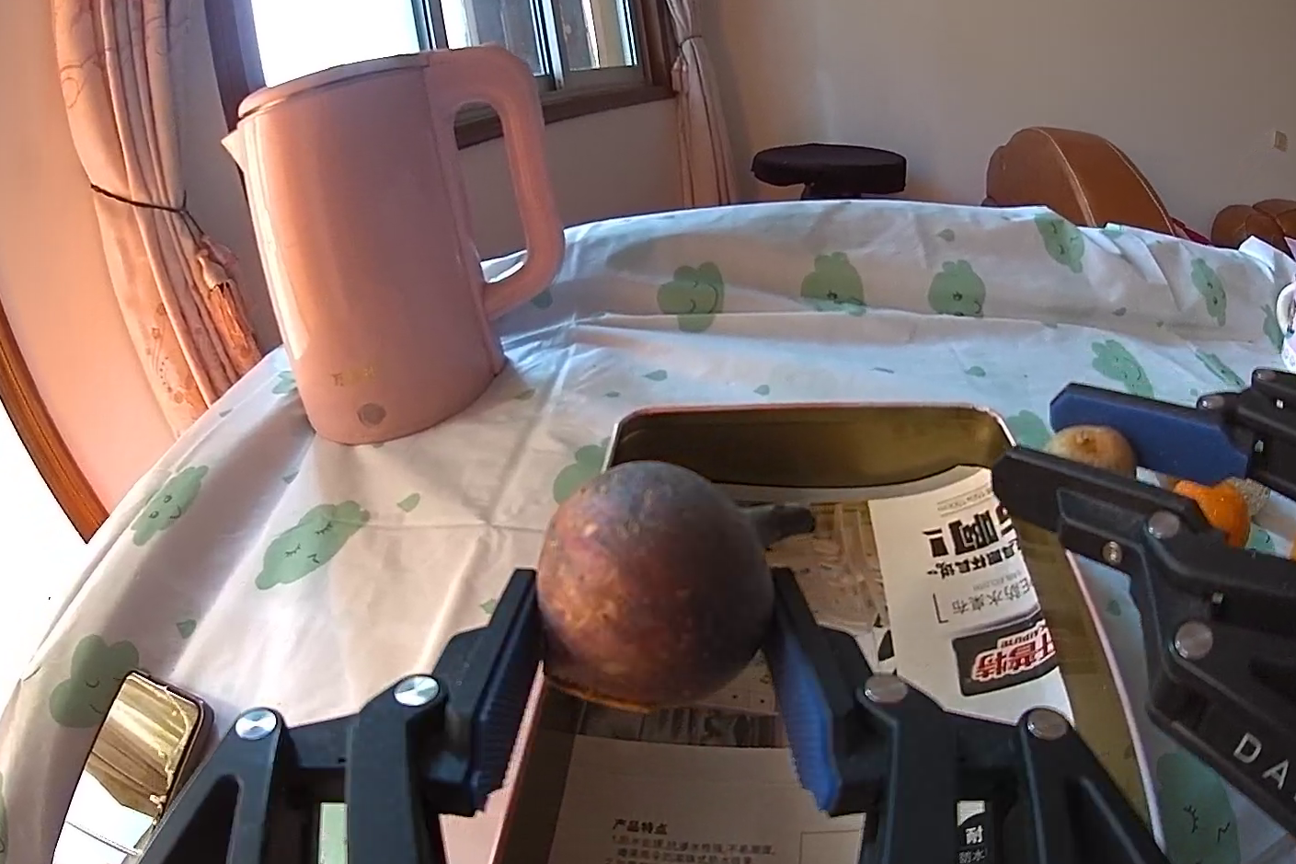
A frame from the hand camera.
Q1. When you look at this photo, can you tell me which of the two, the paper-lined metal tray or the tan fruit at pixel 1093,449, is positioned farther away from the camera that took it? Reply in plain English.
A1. I'd go with the paper-lined metal tray.

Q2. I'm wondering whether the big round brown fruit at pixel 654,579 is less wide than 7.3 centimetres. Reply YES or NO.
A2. YES.

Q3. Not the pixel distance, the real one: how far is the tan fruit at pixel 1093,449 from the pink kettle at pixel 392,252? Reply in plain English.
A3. Roughly 31.2 centimetres in a straight line.

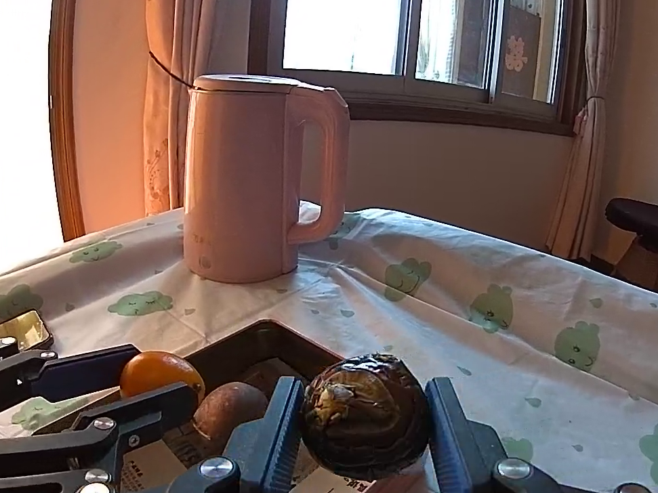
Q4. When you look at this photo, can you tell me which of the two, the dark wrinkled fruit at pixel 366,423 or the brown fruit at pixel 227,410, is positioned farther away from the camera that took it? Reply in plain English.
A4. I'd go with the brown fruit.

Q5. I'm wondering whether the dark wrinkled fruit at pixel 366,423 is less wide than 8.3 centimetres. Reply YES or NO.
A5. YES.

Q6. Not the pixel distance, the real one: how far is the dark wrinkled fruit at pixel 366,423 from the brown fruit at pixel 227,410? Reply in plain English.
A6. Roughly 14.6 centimetres in a straight line.

